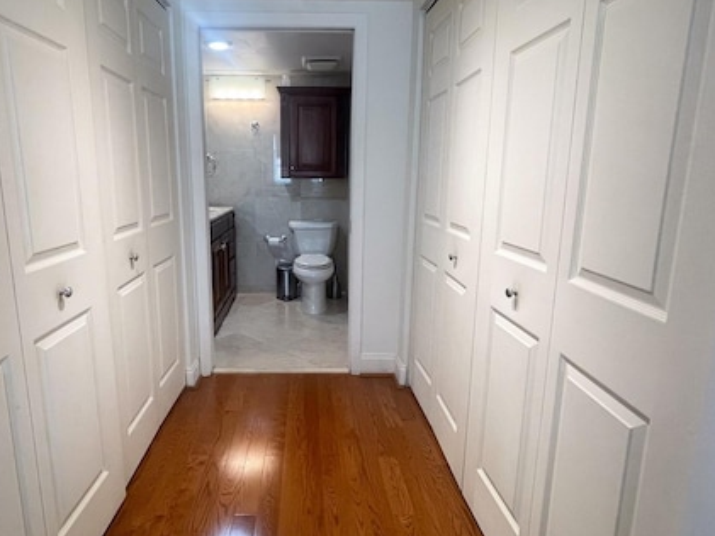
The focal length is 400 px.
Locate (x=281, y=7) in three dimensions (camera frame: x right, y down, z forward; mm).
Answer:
(-415, -1374, 2025)

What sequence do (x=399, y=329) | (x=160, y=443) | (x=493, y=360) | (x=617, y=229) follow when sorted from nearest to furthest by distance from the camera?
(x=617, y=229), (x=493, y=360), (x=160, y=443), (x=399, y=329)

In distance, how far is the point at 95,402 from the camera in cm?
122

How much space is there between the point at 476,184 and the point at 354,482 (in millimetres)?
1263

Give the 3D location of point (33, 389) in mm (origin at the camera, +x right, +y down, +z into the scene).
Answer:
(-817, 304, 922)

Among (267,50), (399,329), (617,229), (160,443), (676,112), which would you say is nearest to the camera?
(676,112)

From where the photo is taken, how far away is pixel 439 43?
189 cm

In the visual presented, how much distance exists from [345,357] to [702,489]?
2215 millimetres

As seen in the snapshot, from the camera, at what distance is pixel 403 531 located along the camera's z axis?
1448 mm

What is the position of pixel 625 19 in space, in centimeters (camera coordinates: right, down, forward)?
(50, -48, 81)

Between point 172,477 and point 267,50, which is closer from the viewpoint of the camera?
point 172,477

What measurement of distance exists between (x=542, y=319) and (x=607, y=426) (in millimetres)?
282

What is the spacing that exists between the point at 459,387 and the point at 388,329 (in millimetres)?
890

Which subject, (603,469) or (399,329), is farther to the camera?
(399,329)

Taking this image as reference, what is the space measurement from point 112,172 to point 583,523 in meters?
1.67

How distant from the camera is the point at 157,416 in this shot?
1.83m

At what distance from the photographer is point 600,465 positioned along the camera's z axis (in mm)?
896

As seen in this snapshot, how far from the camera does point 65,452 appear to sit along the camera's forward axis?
106cm

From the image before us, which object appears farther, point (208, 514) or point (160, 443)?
point (160, 443)

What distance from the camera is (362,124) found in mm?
2219

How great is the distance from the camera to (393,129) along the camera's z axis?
7.35ft

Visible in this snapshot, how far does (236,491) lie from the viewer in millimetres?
1554

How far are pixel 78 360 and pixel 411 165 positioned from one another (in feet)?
5.93
